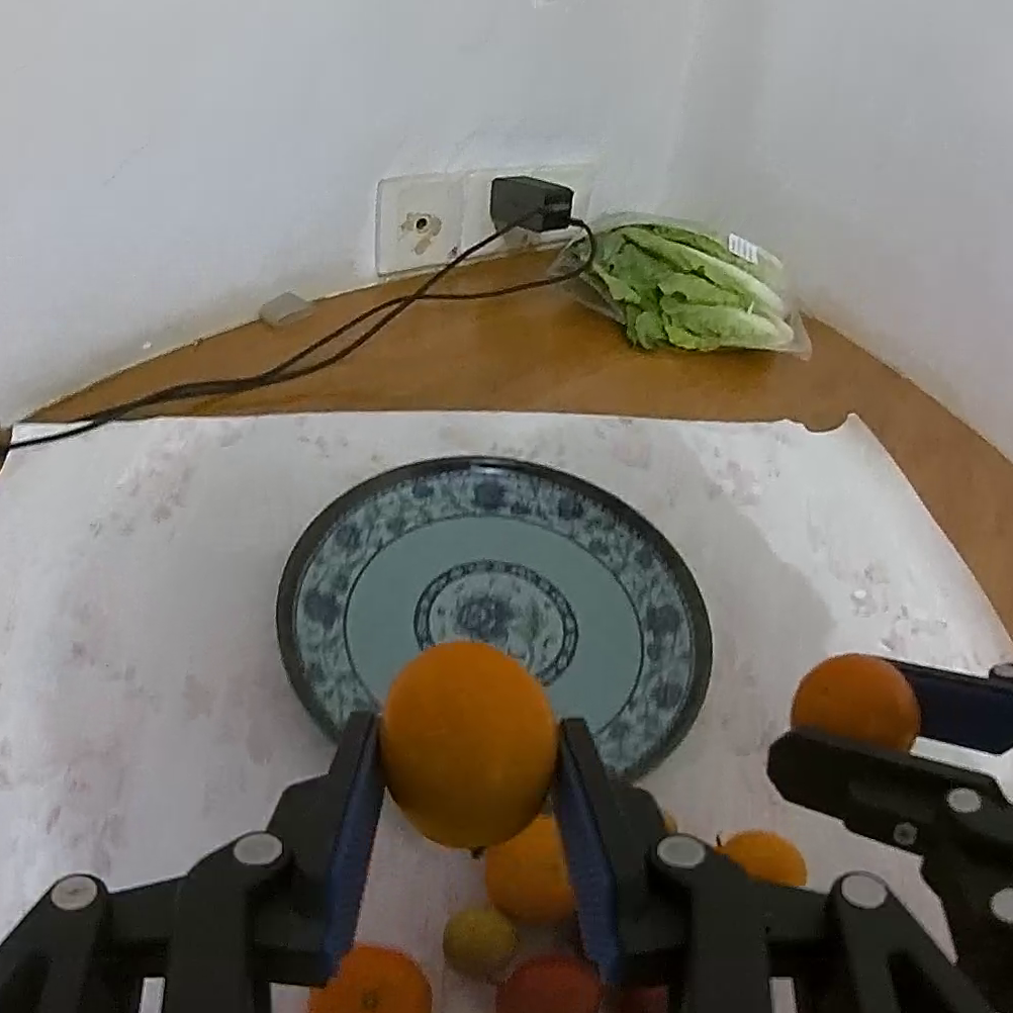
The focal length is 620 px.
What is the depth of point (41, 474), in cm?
29.8
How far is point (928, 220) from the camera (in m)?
0.423
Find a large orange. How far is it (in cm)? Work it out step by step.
Location: (467, 724)
Opposite edges: (468, 642), (468, 848)
Apparent span = 848 - 642 = 206 px
Real span ≈ 3.7 cm
Depth = focal length · real span / apparent span = 620 · 3.7 / 206 = 11.1 cm
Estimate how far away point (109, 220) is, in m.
0.303
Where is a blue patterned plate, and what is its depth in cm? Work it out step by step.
Location: (529, 560)
Opposite edges: (284, 578), (711, 639)
Apparent span = √((711 - 284)² + (639 - 578)²) = 431 px
Real span ≈ 17.7 cm
Depth = focal length · real span / apparent span = 620 · 17.7 / 431 = 25.5 cm
